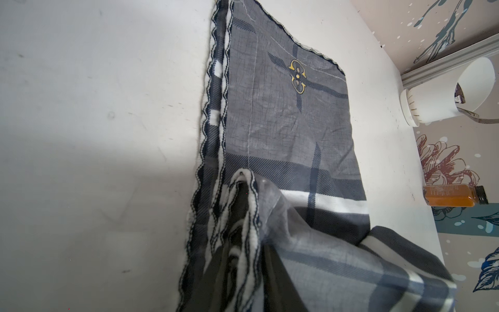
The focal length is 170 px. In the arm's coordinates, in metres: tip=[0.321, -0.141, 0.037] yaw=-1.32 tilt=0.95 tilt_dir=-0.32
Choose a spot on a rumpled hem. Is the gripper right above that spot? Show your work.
Rumpled hem: pixel (251, 216)
Spot straight below the gripper: (223, 244)
Gap right in the picture ≈ -0.012 m, after correcting for the viewing angle (in raw pixels, the point is right of the landing spot)
Gap up in the picture ≈ 0.019 m
Picture right, in the arm's axes = (cos(yaw), sin(yaw)) = (cos(-1.32), sin(-1.32)) = (0.248, -0.969)
Picture up, in the arm's axes = (-sin(yaw), cos(yaw)) = (0.969, 0.248)
Move = gap right × picture right + gap up × picture up = -0.012 × (0.248, -0.969) + 0.019 × (0.969, 0.248) = (0.015, 0.016) m
New position = tip + move = (0.321, -0.141) + (0.015, 0.016) = (0.336, -0.125) m
Distance to move = √(0.015² + 0.016²) = 0.022 m
Lined up (within 0.02 m)? 0.022 ≥ 0.02, so no
